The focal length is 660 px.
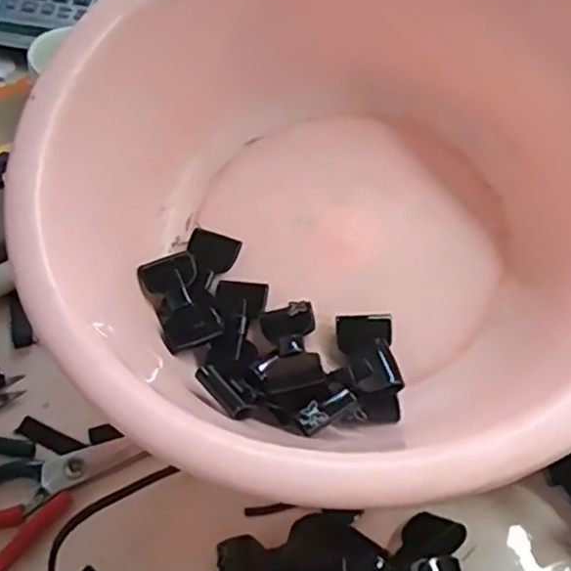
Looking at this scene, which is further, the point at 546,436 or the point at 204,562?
the point at 204,562

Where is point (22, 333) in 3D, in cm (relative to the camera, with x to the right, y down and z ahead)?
(-18.3, 3.3, 45.2)

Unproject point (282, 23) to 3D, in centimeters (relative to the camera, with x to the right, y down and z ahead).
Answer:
(-0.3, -18.0, 44.6)

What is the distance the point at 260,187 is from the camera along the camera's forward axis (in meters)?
0.476

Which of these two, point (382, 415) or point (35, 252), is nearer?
point (35, 252)

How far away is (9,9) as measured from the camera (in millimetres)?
680

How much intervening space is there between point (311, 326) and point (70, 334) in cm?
15.4

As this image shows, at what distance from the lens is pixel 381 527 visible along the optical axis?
0.381 metres

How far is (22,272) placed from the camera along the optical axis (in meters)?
0.320

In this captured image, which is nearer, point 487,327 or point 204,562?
point 204,562

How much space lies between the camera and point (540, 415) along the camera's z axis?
28.1 centimetres

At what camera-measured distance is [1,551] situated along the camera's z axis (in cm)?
36.1

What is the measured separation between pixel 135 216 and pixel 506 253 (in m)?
0.245

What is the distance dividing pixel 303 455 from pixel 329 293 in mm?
167

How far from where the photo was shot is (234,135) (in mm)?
480

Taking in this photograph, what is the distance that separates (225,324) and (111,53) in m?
0.181

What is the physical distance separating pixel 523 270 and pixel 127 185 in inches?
10.25

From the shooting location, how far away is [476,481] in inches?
10.51

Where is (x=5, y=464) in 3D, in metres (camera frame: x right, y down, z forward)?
(-0.168, 0.107, 0.393)

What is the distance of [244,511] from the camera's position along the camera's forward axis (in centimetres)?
38.8

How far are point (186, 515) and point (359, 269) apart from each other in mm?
189

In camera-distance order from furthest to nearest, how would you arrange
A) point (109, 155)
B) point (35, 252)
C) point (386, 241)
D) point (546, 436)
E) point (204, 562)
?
point (386, 241)
point (109, 155)
point (204, 562)
point (35, 252)
point (546, 436)

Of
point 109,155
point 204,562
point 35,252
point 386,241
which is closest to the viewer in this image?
point 35,252
